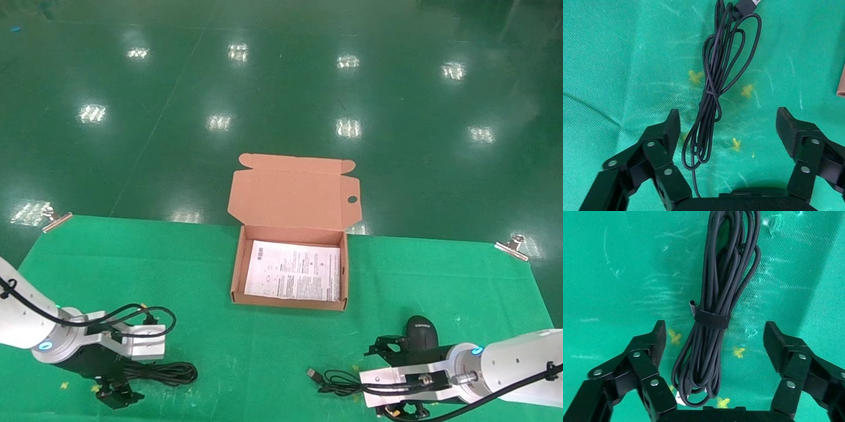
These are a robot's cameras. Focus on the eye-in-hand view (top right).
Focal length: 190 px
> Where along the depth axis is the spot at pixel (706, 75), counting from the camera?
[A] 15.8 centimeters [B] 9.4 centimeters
A
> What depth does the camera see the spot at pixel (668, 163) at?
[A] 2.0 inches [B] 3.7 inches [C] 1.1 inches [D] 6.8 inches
B
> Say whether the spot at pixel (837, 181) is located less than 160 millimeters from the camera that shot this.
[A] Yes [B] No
A
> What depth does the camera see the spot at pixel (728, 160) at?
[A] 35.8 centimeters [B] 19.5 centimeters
B
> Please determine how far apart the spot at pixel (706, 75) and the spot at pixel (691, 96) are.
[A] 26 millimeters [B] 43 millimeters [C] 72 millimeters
A
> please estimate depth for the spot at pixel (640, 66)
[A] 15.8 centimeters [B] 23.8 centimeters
A
